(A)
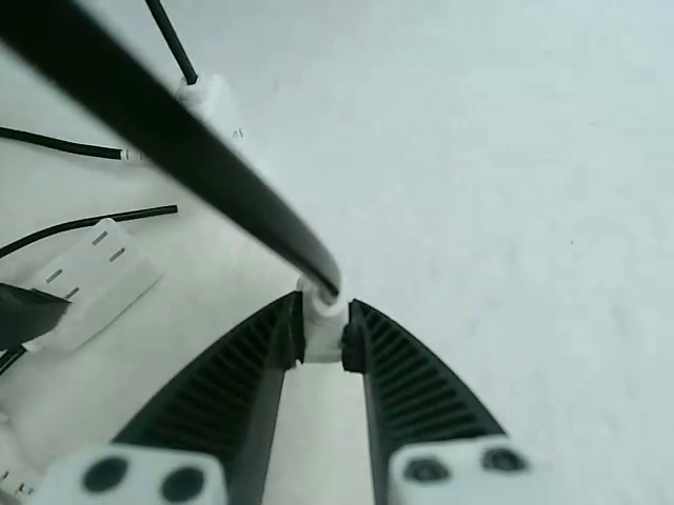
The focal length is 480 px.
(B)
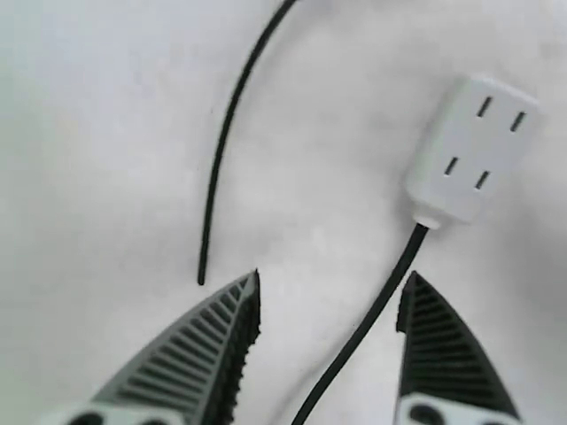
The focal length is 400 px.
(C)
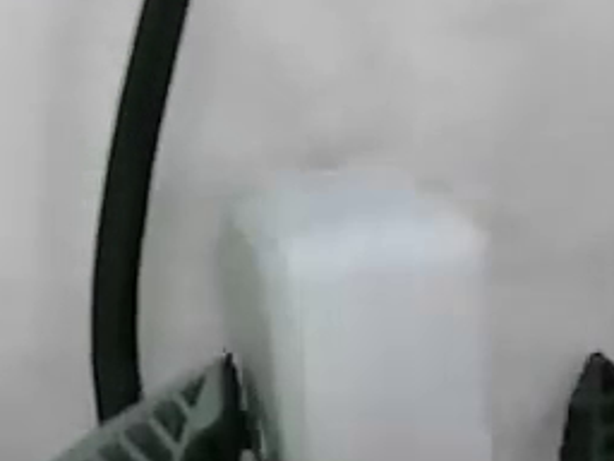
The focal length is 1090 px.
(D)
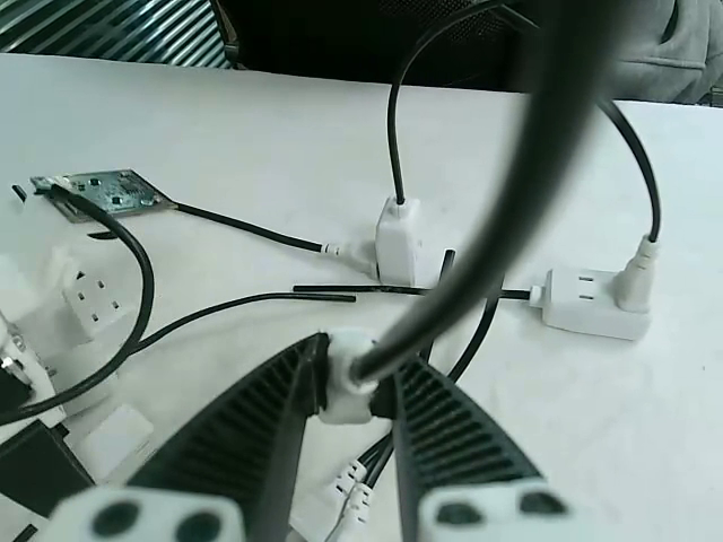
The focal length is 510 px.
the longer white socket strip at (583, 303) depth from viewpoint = 25.3 centimeters
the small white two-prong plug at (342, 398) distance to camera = 12.2 centimeters
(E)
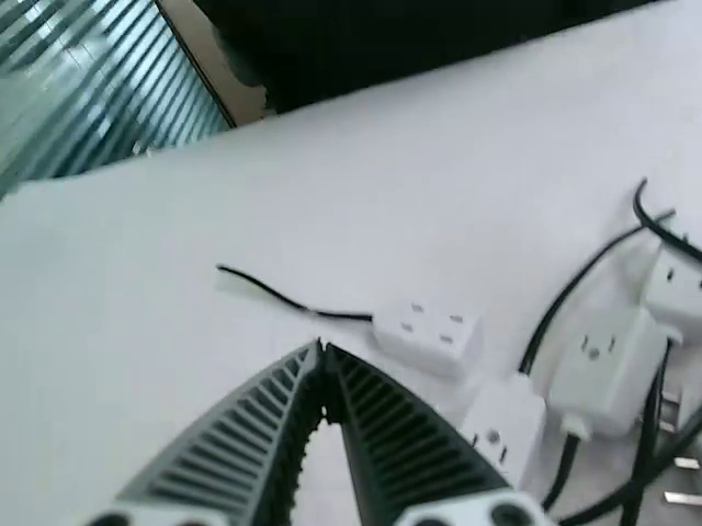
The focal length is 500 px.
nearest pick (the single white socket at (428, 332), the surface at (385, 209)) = the single white socket at (428, 332)
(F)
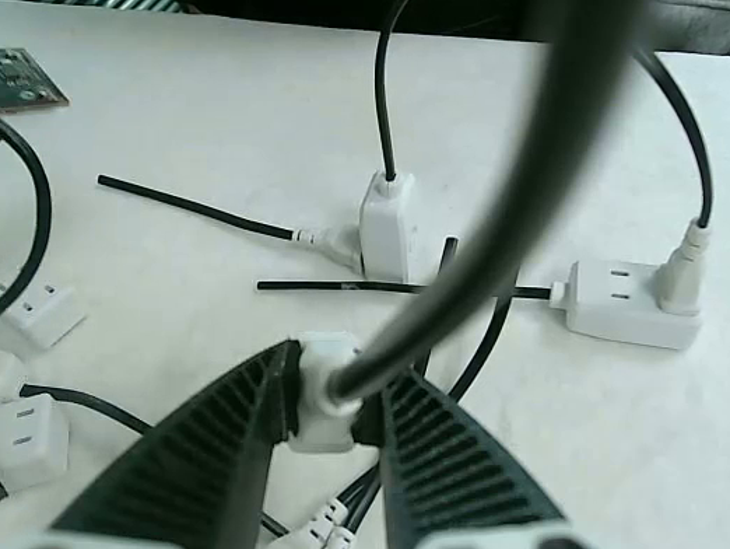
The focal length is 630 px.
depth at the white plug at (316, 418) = 12.5 centimeters
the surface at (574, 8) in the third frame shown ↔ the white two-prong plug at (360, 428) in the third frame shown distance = 4.6 centimeters
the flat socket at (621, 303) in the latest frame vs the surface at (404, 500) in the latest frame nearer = the surface at (404, 500) in the latest frame
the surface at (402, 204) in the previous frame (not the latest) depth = 28.5 centimeters
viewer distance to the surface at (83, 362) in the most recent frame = 28.5 centimeters
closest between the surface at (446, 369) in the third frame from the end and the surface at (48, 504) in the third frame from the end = the surface at (48, 504) in the third frame from the end
